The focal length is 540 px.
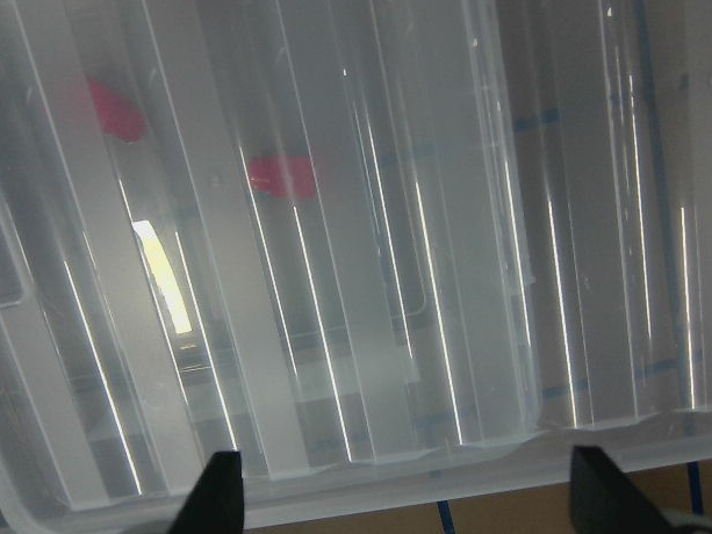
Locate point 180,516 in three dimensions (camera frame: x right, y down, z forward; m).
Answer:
(-0.037, 0.053, 0.114)

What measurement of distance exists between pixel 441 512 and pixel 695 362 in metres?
0.269

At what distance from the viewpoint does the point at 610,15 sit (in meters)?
0.404

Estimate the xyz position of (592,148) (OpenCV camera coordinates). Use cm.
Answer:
(19.1, -9.6, 42.8)

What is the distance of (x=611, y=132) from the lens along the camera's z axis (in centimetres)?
42.5

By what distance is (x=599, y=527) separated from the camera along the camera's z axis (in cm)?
12.7

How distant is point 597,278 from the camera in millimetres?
454

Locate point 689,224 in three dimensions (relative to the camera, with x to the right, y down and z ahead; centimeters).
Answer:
(27.9, -3.6, 44.2)

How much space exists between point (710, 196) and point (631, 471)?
0.240 metres

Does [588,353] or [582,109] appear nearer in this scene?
[582,109]

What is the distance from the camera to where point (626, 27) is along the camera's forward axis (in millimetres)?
406

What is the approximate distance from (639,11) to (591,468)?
1.309 feet

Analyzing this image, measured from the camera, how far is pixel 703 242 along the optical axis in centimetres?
44.5

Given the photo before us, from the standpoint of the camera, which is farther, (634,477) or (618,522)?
(634,477)

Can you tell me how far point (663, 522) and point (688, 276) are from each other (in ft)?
1.344

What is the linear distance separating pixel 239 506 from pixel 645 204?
0.415 m

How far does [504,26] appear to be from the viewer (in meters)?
0.407

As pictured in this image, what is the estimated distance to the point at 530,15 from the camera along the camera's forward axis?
0.405 metres

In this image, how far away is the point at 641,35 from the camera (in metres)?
0.407

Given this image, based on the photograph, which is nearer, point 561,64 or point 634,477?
point 561,64

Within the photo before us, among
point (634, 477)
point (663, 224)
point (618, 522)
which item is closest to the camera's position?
point (618, 522)

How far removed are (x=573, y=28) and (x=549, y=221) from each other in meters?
0.150

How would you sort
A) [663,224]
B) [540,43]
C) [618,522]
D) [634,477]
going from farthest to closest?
[634,477]
[663,224]
[540,43]
[618,522]
